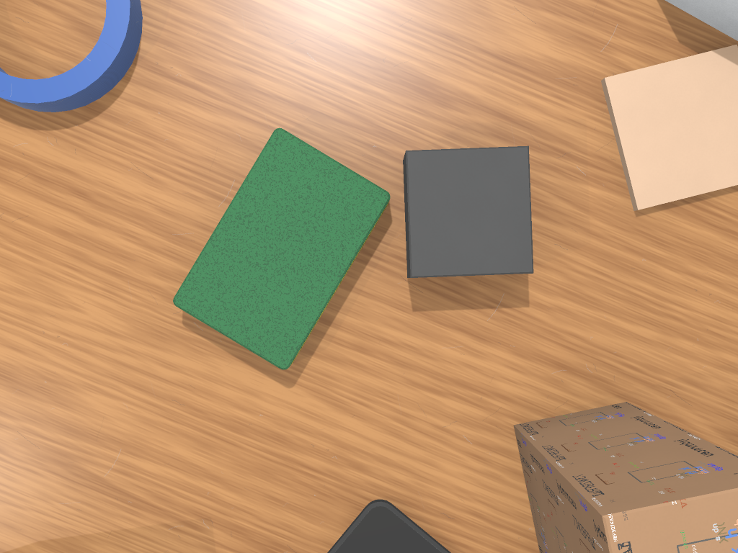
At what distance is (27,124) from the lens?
18.08 inches

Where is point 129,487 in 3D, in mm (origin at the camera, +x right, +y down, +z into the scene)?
(-132, 116, 459)

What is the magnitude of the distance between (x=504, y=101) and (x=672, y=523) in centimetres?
25.3

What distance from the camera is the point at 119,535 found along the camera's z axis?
459mm

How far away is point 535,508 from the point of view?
1.449 ft

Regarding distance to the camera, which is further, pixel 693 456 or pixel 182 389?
pixel 182 389

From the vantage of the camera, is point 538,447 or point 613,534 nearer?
point 613,534

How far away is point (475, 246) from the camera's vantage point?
422 millimetres

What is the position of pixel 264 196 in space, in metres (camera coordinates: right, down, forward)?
(-0.055, -0.042, 0.434)

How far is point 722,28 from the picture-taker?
0.454m

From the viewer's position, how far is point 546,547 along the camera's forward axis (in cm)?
42.9

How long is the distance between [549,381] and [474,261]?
0.089 metres

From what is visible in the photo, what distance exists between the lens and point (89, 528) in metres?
0.459

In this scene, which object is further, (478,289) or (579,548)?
(478,289)

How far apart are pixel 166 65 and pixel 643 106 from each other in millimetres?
262

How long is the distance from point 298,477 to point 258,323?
0.300ft

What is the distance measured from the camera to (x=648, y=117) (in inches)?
17.80
